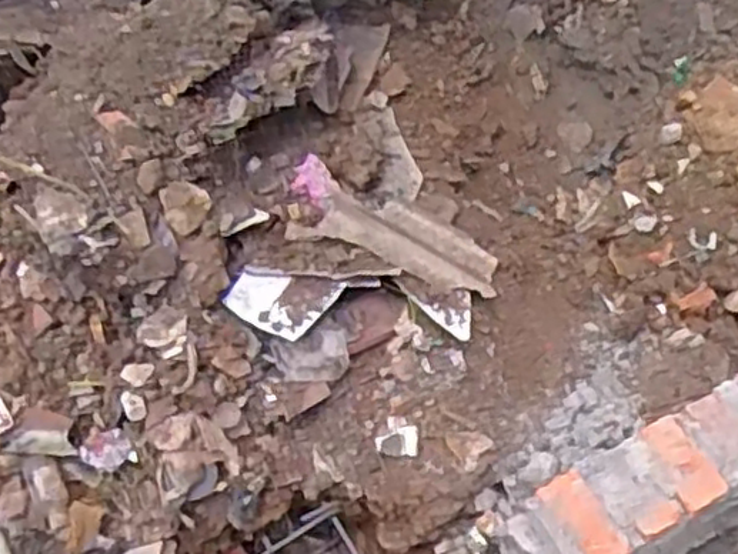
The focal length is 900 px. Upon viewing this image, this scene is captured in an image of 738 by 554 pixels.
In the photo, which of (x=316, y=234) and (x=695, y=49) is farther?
(x=695, y=49)

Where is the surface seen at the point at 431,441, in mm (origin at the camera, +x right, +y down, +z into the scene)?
(113, 296, 1604)

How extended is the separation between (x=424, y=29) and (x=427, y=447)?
85.7cm

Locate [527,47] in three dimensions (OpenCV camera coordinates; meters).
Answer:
(0.334, -0.483, 1.877)

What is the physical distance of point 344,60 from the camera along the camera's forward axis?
1745mm

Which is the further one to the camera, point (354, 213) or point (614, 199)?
point (614, 199)

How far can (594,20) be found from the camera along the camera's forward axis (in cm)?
187.6

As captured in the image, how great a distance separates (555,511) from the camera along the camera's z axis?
4.723 feet

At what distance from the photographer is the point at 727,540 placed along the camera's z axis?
1589 mm

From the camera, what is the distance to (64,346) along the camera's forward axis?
1.58 metres

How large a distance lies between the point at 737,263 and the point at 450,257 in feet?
1.89

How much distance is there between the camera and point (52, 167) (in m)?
1.54

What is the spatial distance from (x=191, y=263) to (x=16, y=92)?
49.2cm

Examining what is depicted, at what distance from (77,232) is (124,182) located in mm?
115

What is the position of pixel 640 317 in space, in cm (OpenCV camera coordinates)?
(53.2, 8.0, 173.7)

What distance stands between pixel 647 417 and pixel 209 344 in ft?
2.64

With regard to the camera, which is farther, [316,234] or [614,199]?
[614,199]

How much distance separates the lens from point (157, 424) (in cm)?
155.4

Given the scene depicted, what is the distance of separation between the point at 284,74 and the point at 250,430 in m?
0.63

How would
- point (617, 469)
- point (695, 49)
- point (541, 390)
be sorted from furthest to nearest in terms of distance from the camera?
point (695, 49), point (541, 390), point (617, 469)

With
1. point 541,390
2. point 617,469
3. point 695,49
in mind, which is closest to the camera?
point 617,469

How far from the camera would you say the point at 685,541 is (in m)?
1.51

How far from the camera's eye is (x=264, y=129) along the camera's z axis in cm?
161.2
